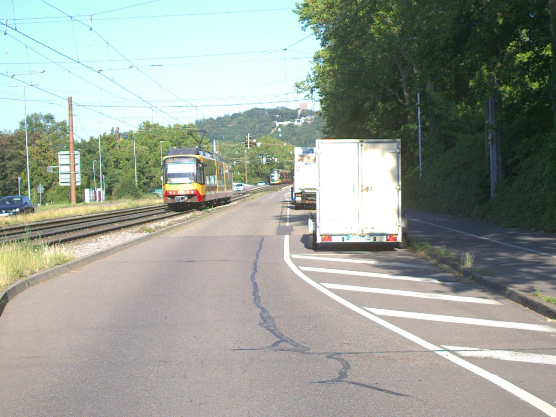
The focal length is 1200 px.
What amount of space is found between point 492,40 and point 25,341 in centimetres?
2525

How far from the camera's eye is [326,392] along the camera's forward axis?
879 cm

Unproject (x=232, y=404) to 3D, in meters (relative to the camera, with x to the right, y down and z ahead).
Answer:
(-0.32, 1.38, 8.48)

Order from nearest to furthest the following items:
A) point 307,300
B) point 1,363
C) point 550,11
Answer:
point 1,363 < point 307,300 < point 550,11

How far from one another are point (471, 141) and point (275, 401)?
44212 millimetres

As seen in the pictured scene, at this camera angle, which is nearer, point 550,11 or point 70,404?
point 70,404

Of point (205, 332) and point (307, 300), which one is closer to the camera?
point (205, 332)

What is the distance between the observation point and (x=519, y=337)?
1200cm

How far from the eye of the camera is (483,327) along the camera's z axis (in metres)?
12.9

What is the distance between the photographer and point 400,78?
2707 inches

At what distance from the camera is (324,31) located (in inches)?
3056

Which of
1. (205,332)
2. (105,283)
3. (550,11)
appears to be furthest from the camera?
(550,11)

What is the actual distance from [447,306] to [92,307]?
4482 millimetres

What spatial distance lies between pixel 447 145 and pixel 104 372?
4724 cm

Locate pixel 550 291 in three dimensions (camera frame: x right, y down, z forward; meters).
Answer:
(3.53, 1.06, 15.55)

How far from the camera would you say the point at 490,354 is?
10.7 m

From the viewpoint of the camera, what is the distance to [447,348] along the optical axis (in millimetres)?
11174

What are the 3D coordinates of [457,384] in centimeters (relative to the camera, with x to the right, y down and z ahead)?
(136, 132, 908)

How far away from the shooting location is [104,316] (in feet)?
46.8

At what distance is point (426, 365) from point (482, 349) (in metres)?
1.21

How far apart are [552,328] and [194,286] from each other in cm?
691

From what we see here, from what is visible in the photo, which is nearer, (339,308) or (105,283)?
(339,308)

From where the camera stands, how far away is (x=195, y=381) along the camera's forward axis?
9429 mm
